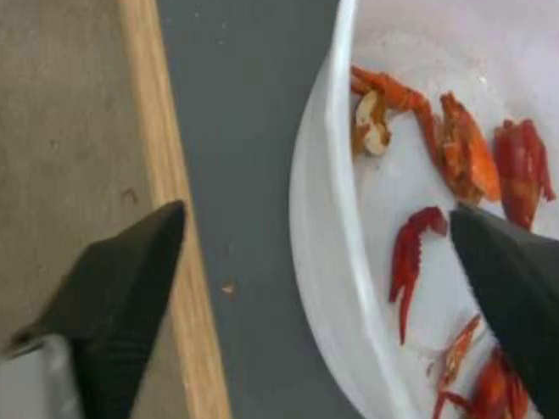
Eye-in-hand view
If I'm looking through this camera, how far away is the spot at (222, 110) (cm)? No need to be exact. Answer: Roughly 22 cm from the viewpoint.
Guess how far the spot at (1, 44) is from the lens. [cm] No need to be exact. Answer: The camera is 94 cm from the spot at (1, 44).
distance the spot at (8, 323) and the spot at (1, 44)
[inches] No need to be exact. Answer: approx 19 in
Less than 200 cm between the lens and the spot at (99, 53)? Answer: yes
